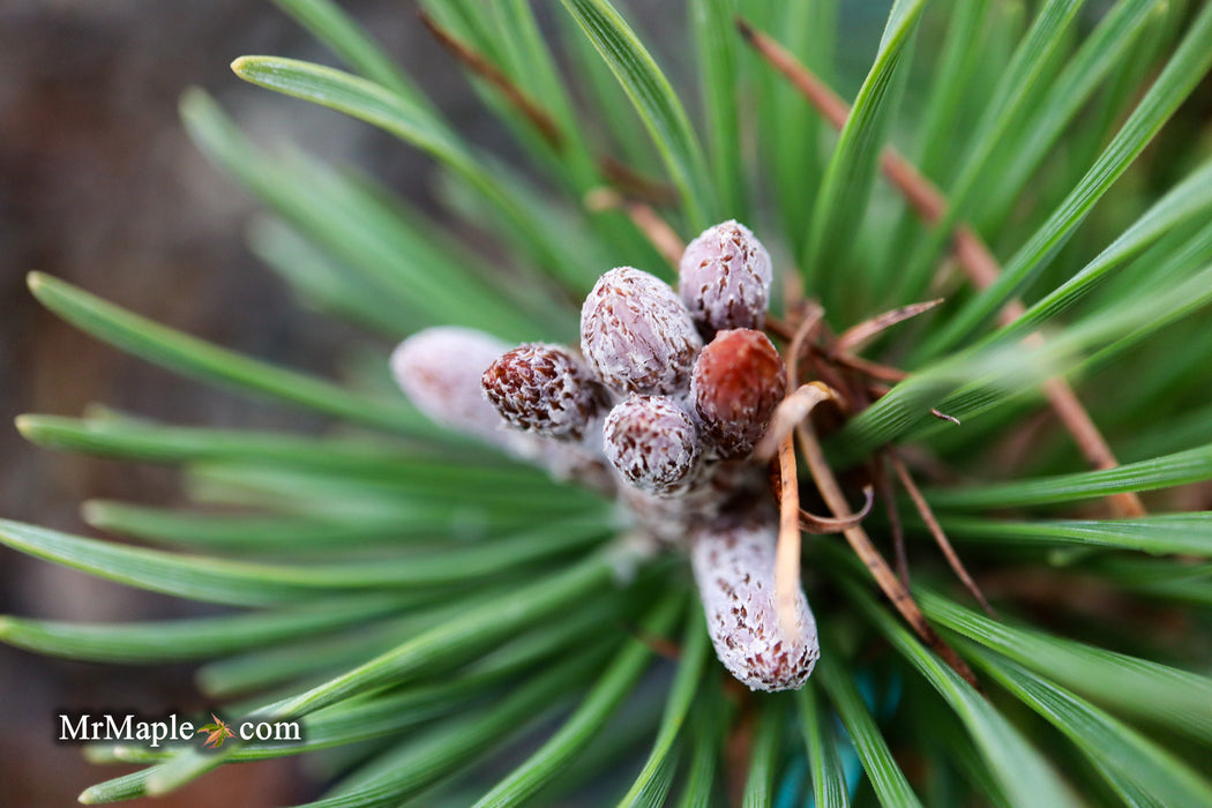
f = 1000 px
Question: What's the distance to the bud cluster from the camera position?
a: 2.0 in
b: 3.0 in
Answer: a

Question: Can you estimate how far the bud cluster at (651,425) is from the elongated pale bud at (752,607)?
Answer: 0.5 in

Question: Which is the closer of the two, the spot at pixel (782,674) or the spot at pixel (675,574)?
a: the spot at pixel (675,574)
b: the spot at pixel (782,674)
Answer: b

Question: Can you tell how far the elongated pale bud at (752,607) is from the camera?
a: 3.4 in
b: 2.1 in
Answer: b

Question: How far does the camera sit from the spot at pixel (644,89)?
a: 2.1 in
b: 3.7 in
c: 0.7 in
d: 1.2 in
Answer: a

Question: Distance of the spot at pixel (413,366) from the lens?
a: 1.7 in
b: 2.5 in
Answer: b

